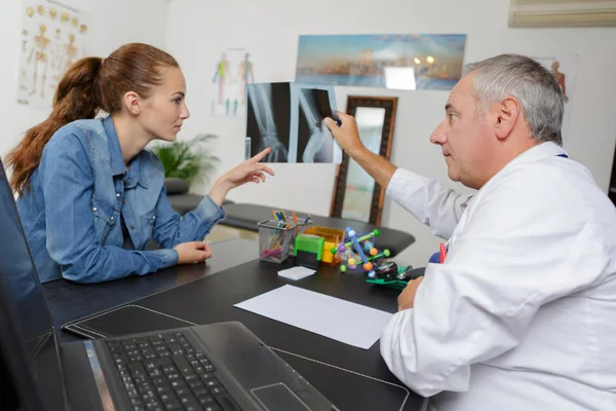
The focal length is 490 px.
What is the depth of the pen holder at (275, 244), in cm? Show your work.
Opposite edges: (277, 220), (277, 263)
Real span across the view: about 12.7 cm
Span in pixels = 263 - 220 = 43 px
Distance from the camera = focal length * real span / span in pixels = 490 * 12.7 / 43 = 144.7 cm
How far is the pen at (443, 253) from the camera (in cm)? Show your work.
Opposite edges: (443, 243), (443, 263)
Real span across the view: about 4.2 cm
Span in pixels = 263 - 243 = 20 px
Distance from the camera = focal length * real span / span in pixels = 490 * 4.2 / 20 = 102.9 cm
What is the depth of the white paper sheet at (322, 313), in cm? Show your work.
Opposite edges: (242, 301), (378, 339)
Real span across the view: about 29.7 cm
Span in pixels = sqrt((378 - 242)^2 + (339 - 301)^2) = 141 px
Distance from the camera = focal length * real span / span in pixels = 490 * 29.7 / 141 = 103.2 cm
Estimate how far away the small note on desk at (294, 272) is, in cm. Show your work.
Opposite edges: (277, 273), (316, 271)
Real span across the view: about 10.6 cm
Span in pixels = sqrt((316 - 277)^2 + (273 - 271)^2) = 39 px
Distance from the camera = focal length * real span / span in pixels = 490 * 10.6 / 39 = 133.2 cm
